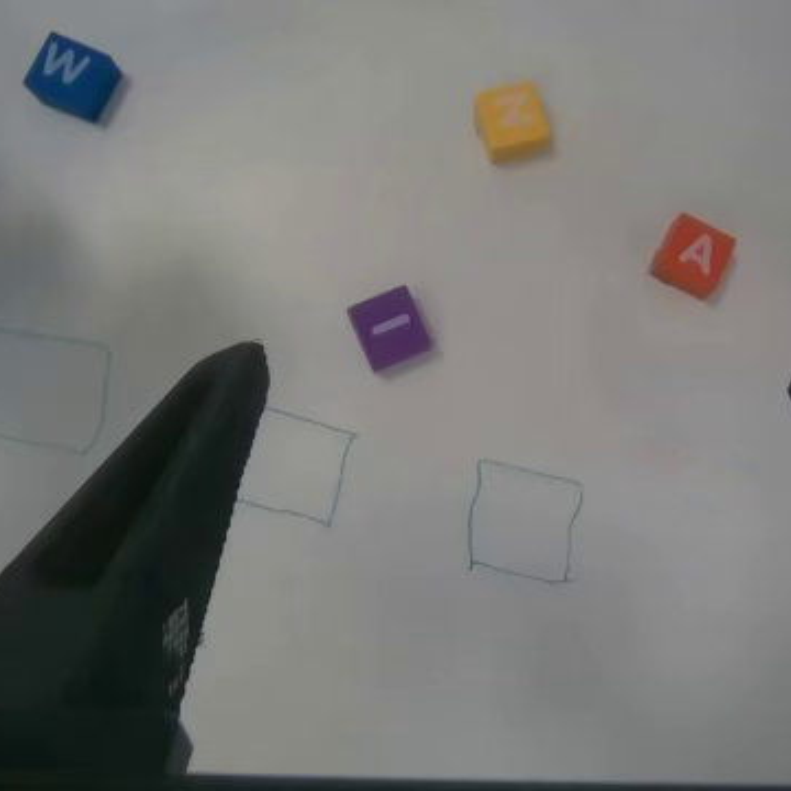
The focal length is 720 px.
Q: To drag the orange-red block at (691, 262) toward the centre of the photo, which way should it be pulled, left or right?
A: left
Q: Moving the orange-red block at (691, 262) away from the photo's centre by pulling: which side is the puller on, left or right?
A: right
